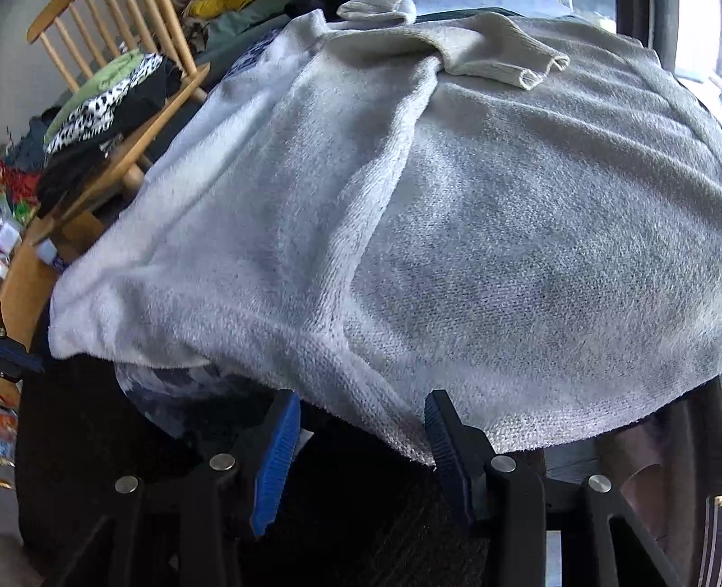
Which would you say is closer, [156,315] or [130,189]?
[156,315]

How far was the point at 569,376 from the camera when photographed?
127 millimetres

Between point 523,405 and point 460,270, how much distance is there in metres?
0.069

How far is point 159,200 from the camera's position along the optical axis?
0.248 meters

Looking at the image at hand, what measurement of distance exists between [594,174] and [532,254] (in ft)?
0.247

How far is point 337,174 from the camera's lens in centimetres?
19.8

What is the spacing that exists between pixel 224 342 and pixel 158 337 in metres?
0.057

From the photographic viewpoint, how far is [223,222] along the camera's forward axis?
0.217 meters

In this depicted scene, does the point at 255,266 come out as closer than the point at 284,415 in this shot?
No

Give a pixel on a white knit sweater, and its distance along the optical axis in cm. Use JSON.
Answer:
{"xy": [451, 226], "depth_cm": 16.9}

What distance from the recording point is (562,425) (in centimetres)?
12.0

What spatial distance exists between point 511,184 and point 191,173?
258 millimetres

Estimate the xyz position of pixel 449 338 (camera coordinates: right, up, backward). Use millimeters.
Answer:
(39, -12, -150)

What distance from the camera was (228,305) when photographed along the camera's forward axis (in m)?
0.175

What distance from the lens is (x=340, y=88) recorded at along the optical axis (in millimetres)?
257

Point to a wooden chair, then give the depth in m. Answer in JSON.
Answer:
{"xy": [136, 158], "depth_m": 0.359}

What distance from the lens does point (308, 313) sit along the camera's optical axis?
158 millimetres

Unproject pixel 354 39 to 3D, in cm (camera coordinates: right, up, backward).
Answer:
(-0.9, 28.8, -26.9)

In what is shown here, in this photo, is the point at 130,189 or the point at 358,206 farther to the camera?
the point at 130,189
